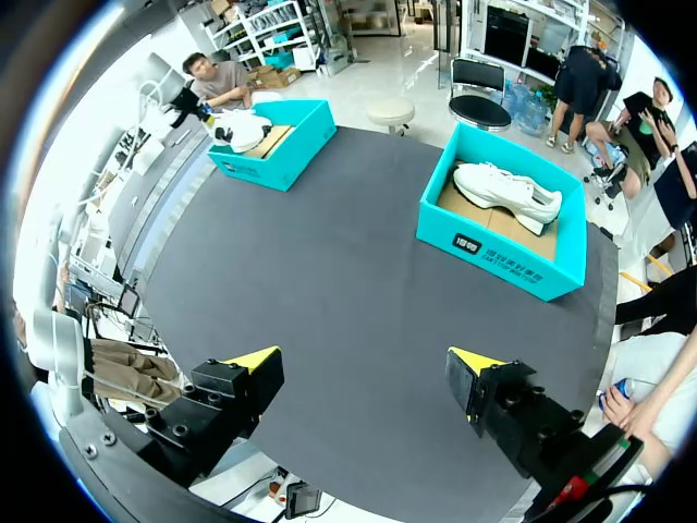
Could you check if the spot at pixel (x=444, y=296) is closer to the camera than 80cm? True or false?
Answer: True
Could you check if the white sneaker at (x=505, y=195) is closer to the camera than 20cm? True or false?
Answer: False
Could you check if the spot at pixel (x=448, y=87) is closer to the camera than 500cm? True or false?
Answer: True
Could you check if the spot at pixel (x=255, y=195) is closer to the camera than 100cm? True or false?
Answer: True
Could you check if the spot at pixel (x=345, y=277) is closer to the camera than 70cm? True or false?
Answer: True
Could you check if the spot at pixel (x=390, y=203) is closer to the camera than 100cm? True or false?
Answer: True
